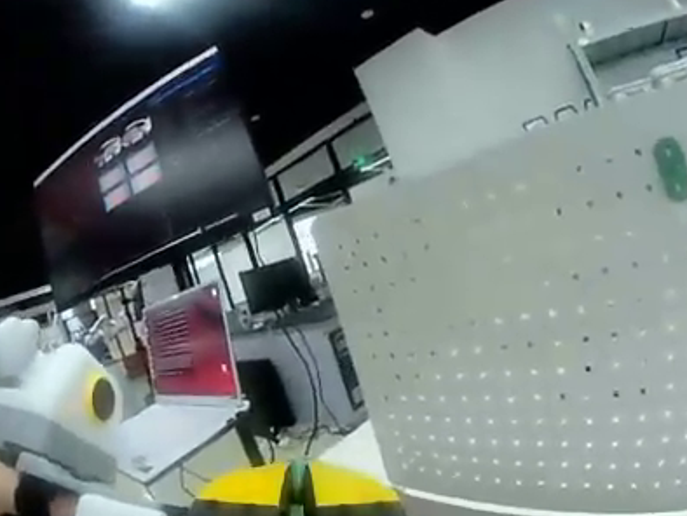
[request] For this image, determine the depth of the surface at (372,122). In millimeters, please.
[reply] Around 3841 millimeters
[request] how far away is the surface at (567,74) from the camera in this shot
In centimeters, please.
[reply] Around 203.5 centimeters
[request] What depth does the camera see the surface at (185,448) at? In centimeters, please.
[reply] Around 51.0 centimeters
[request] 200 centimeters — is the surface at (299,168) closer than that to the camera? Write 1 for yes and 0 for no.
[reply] 0
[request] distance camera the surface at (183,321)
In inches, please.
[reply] Around 28.6 inches
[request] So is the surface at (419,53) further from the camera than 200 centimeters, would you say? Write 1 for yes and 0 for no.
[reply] 1
